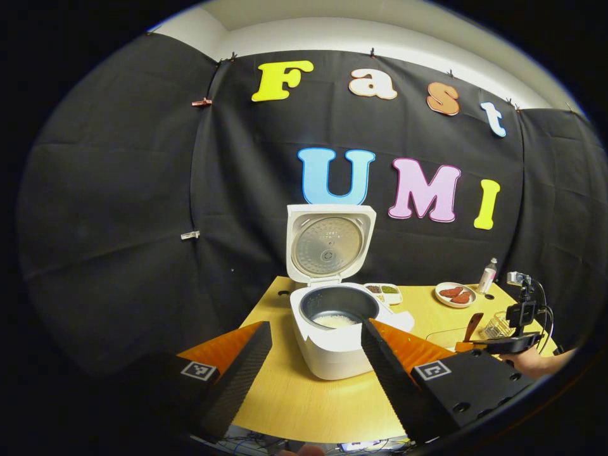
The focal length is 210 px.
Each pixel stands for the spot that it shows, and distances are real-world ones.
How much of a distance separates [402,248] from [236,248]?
2.549 feet

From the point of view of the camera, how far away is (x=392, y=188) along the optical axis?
0.80 meters

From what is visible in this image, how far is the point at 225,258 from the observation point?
0.93 m

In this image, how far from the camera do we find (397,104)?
2.277 feet

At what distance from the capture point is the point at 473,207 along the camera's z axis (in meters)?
0.76

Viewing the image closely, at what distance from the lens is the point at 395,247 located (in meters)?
0.84

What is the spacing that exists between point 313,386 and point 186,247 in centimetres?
80.8

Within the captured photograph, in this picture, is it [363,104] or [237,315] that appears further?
[237,315]

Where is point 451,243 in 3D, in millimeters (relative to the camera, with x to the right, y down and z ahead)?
(732, 84, 809)

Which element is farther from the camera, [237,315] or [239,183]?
[237,315]

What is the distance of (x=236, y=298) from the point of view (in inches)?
38.90

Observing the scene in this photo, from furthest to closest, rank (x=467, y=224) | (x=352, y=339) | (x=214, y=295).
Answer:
(x=214, y=295) > (x=467, y=224) > (x=352, y=339)

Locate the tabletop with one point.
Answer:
(311,406)

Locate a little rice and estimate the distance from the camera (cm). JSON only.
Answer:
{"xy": [336, 320], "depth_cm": 52.1}

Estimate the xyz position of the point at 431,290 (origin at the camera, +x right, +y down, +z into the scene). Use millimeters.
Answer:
(581, 323, 752)

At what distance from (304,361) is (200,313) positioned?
0.72 meters

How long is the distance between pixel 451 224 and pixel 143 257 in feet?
4.41

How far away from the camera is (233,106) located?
0.76 meters

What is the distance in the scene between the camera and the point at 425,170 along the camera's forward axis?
0.75 m
